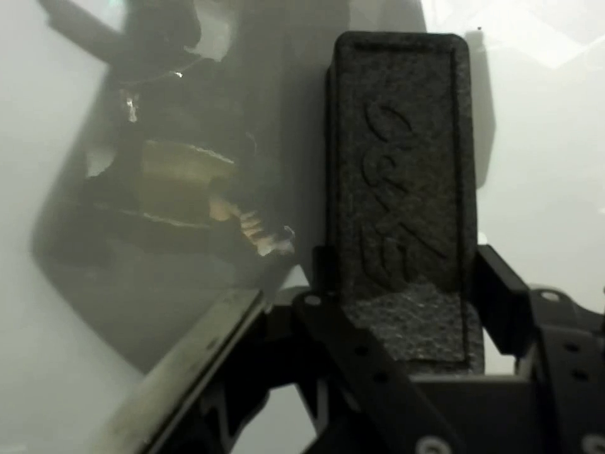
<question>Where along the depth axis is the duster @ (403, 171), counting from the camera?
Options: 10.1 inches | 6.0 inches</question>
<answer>6.0 inches</answer>
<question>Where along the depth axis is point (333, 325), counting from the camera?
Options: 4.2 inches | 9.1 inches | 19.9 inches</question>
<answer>4.2 inches</answer>
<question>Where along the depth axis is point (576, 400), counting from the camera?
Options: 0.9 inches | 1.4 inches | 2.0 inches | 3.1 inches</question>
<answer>3.1 inches</answer>
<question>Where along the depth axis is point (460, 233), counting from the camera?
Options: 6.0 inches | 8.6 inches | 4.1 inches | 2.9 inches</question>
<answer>6.0 inches</answer>
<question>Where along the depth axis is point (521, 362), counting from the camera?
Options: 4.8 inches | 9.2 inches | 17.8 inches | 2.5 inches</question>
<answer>4.8 inches</answer>
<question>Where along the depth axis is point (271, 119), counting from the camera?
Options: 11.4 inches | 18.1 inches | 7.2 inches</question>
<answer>7.2 inches</answer>
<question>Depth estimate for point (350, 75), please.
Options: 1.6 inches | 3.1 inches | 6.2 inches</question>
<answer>6.2 inches</answer>
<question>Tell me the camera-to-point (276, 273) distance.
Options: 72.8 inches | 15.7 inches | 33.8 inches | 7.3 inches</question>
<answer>7.3 inches</answer>
